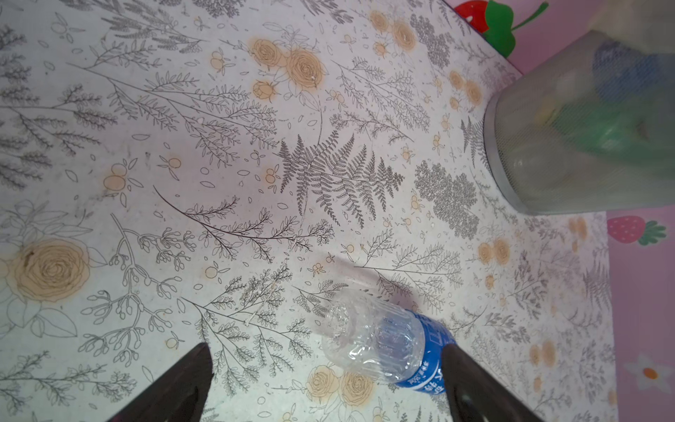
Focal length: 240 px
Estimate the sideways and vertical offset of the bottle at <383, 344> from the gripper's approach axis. Right by 0.044 m, down by 0.085 m.
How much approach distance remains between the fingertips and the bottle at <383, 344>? ~0.067 m.
